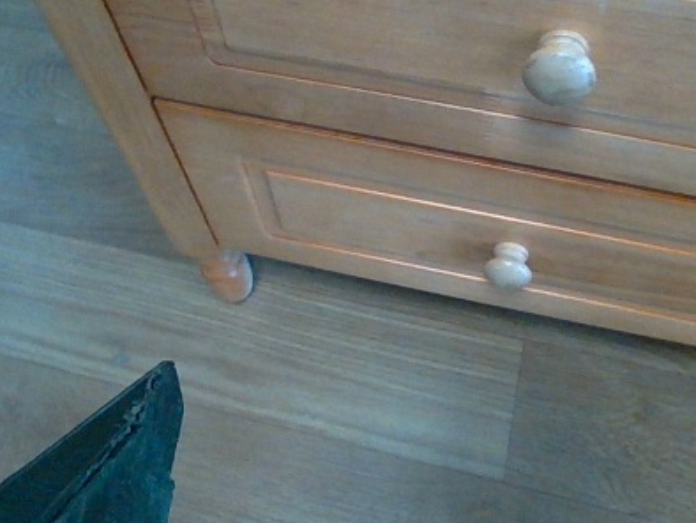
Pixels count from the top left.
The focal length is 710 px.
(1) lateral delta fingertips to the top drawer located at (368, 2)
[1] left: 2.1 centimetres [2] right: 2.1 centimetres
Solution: 1
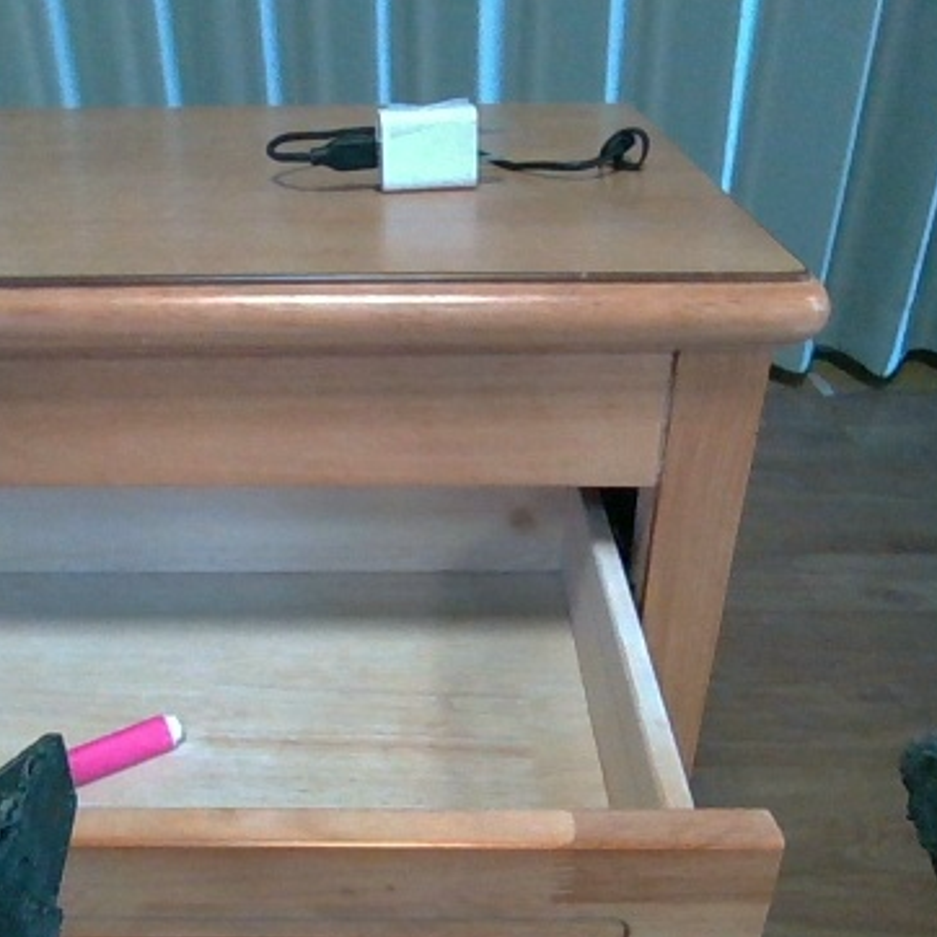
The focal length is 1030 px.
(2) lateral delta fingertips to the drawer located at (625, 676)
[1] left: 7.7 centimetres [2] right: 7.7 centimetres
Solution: 2
